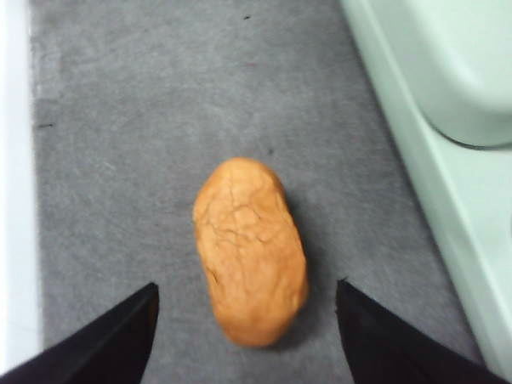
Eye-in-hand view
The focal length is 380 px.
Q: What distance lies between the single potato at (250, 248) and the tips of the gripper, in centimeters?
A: 5.2 centimeters
